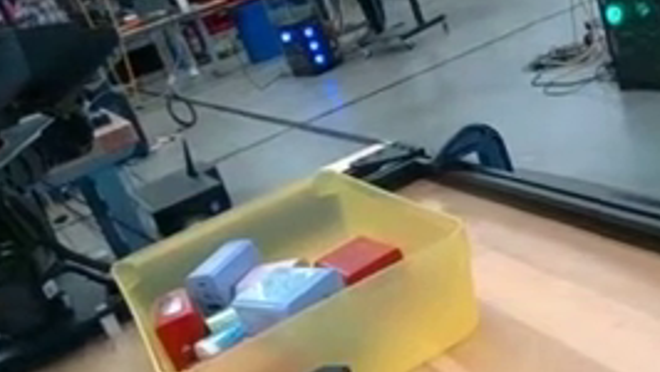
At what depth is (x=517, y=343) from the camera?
44.2 centimetres

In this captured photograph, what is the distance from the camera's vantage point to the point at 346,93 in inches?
190.23

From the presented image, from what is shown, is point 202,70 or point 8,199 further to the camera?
point 202,70

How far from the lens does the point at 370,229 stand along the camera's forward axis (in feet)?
2.09

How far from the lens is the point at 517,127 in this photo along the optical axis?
367.9 cm

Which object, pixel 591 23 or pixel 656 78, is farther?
pixel 591 23

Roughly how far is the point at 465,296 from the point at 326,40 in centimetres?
492.3

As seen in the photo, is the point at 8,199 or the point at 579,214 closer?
the point at 579,214

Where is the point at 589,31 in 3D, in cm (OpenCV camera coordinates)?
(140.4, -84.6, 429.3)

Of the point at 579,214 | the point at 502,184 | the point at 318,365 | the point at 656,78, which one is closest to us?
the point at 318,365

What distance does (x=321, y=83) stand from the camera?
5.08m

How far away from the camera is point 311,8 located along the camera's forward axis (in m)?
5.31

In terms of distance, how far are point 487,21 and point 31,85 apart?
4995mm

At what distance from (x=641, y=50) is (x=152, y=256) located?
3264 mm

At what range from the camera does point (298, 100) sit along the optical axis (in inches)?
190.42

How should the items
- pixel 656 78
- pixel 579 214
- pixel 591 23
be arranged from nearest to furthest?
pixel 579 214
pixel 656 78
pixel 591 23

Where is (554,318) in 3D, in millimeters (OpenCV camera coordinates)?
(130, 77, 452)

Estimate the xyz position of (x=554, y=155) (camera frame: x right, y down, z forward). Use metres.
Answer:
(0.913, -0.131, 3.214)

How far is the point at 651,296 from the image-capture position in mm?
434

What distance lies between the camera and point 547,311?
46.4cm

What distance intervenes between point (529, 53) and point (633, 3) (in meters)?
1.32

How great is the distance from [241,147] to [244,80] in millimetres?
985

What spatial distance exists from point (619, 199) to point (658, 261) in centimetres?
7.8
